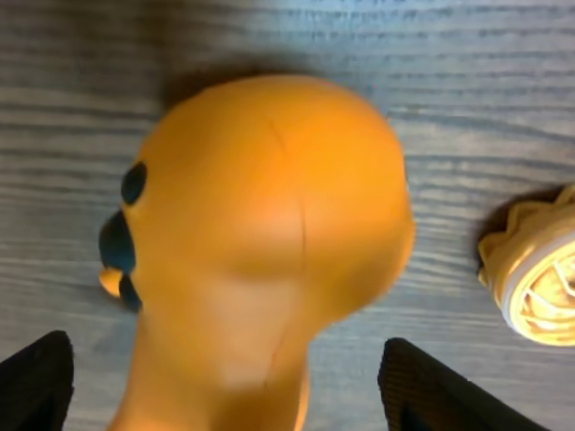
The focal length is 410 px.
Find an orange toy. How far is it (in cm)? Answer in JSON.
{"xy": [256, 239], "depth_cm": 7.0}
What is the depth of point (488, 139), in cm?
12.5
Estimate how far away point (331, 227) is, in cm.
7.3
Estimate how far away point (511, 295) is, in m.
0.128
